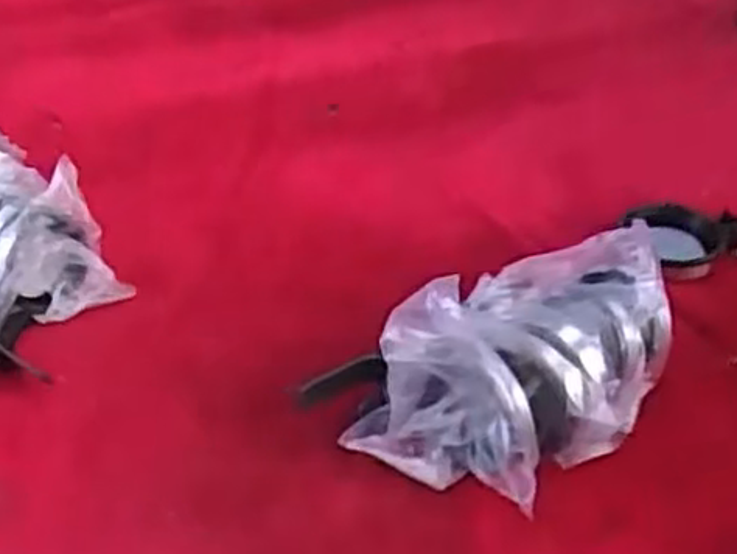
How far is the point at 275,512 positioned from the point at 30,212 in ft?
0.864

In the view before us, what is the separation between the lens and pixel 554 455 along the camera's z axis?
62.0 centimetres

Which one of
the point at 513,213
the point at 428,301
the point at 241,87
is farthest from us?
the point at 241,87

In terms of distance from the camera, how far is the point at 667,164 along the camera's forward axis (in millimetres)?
874

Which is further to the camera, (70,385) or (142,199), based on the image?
(142,199)

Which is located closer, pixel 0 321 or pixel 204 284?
pixel 0 321

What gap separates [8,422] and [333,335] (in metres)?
0.225

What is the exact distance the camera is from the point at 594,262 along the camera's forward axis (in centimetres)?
67.7

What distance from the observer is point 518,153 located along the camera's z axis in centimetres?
87.6

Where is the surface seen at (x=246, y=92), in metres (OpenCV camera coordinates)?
(-0.115, -0.173, 0.932)

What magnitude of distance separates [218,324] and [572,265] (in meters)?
0.242

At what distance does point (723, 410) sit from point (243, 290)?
33.4 cm

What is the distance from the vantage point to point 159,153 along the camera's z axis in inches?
34.34

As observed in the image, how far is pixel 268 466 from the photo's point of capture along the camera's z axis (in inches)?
23.99

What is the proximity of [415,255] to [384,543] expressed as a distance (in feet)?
0.871

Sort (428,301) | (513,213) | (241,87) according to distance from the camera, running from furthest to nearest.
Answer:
(241,87)
(513,213)
(428,301)

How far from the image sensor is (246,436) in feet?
2.041

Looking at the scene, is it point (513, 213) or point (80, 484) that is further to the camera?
point (513, 213)

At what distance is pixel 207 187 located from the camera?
849mm

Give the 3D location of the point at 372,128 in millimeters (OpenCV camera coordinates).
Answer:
(2, -133, 905)

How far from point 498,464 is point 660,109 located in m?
0.438

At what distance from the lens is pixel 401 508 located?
1.924 ft

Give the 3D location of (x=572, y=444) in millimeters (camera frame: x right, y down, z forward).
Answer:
(114, 95, 606)
